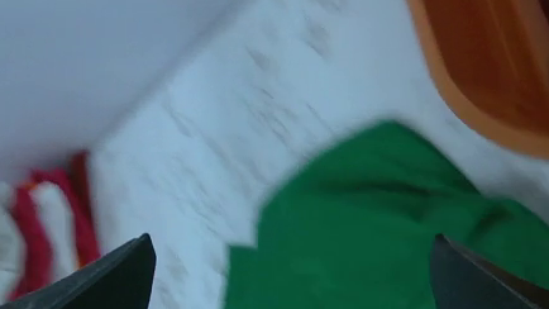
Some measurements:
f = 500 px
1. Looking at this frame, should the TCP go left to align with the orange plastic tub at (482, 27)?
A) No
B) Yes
A
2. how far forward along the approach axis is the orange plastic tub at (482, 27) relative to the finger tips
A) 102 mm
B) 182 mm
B
